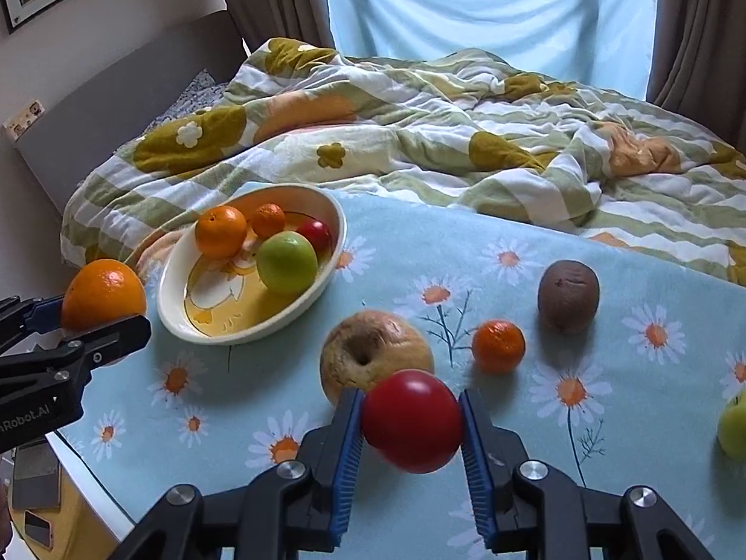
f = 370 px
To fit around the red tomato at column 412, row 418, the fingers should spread 3.2 cm.
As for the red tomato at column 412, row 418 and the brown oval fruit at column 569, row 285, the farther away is the brown oval fruit.
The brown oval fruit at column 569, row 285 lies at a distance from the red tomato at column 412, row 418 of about 19.9 cm.
